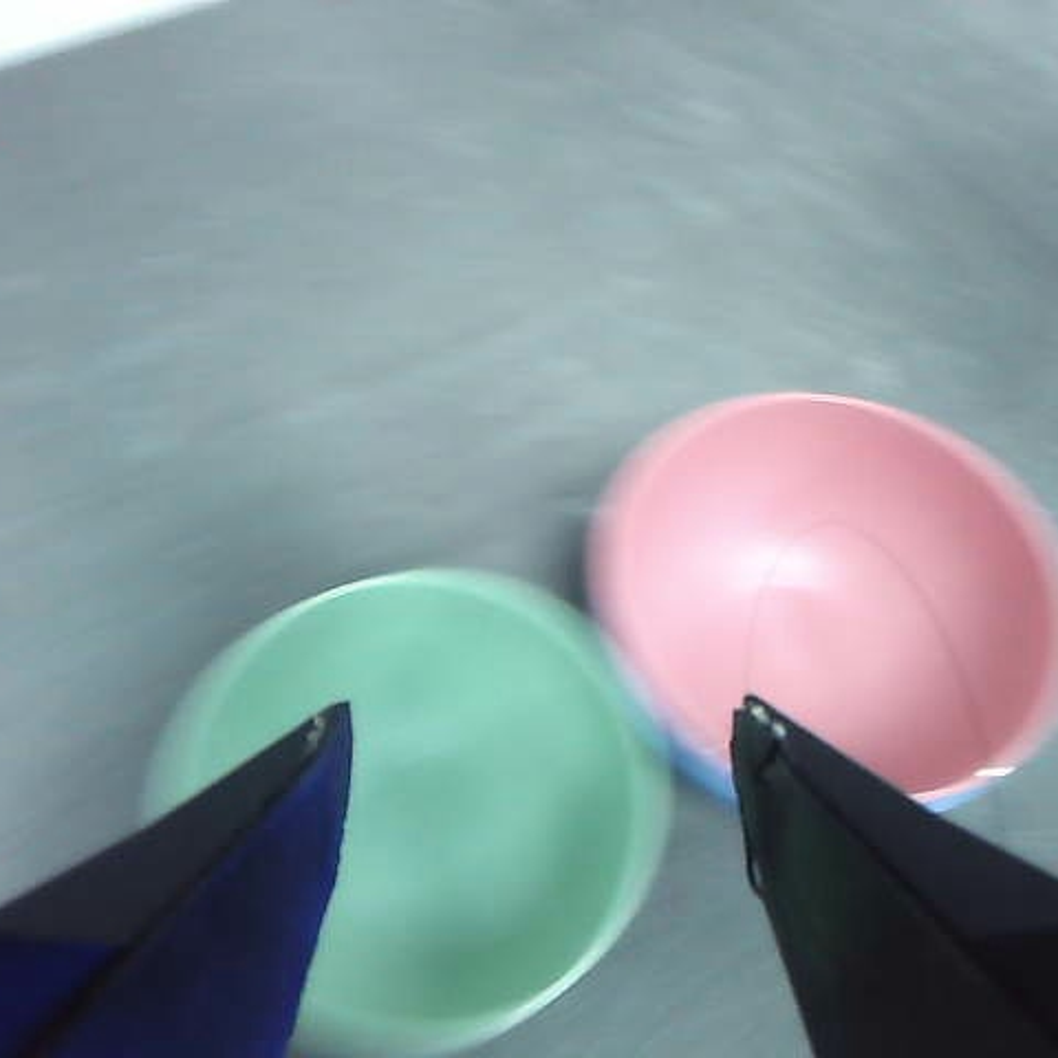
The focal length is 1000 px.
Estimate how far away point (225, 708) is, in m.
0.33
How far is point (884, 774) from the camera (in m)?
0.35
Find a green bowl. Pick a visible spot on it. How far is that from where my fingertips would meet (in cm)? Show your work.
Where the fingertips would meet: pixel (545, 732), depth: about 13.3 cm
Green bowl: pixel (512, 794), depth: about 37.1 cm
Forward = object depth - fingertip depth = 37.1 - 13.3 = 23.8 cm
Right of the fingertips: about -1.2 cm
Down from the fingertips: about 7.1 cm
Total distance = sqrt(forward^2 + right^2 + down^2) = sqrt(23.8^2 + (-1.2)^2 + 7.1^2) = 24.9 cm
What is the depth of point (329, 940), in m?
0.33
